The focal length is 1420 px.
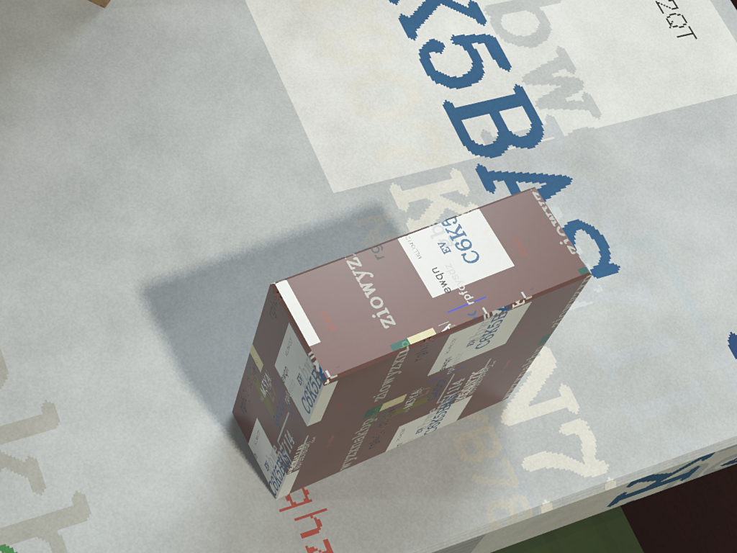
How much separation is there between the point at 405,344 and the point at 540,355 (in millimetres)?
105

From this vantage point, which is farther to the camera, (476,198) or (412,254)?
(476,198)

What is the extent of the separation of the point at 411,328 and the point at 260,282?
9.6 cm

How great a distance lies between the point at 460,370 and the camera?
37.1 cm

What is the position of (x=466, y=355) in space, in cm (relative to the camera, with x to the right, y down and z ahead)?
(2.5, 2.0, 36.2)

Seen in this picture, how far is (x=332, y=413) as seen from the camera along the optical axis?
0.35 m

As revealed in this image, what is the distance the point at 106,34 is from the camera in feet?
1.50

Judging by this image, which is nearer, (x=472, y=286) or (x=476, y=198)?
(x=472, y=286)

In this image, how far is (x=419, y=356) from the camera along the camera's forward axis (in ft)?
1.13

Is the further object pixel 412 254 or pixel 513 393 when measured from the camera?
pixel 513 393

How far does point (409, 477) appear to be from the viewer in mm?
401

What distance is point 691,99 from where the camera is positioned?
0.49 m

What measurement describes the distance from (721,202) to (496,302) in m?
0.16

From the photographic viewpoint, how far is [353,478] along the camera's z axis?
0.40 m

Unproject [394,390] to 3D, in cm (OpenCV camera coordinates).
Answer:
(0.7, 2.9, 35.7)

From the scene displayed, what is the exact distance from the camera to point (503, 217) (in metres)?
0.36

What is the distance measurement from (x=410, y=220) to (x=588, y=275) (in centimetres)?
10.0

